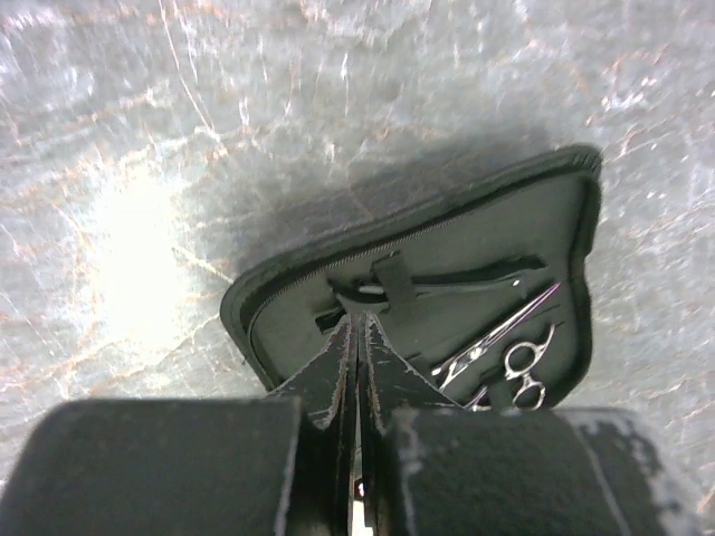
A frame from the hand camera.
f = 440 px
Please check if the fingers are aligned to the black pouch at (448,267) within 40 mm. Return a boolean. false
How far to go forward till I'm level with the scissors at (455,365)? 51 mm
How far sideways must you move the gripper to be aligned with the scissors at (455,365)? 60 mm to the right
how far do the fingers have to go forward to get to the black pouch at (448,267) 84 mm
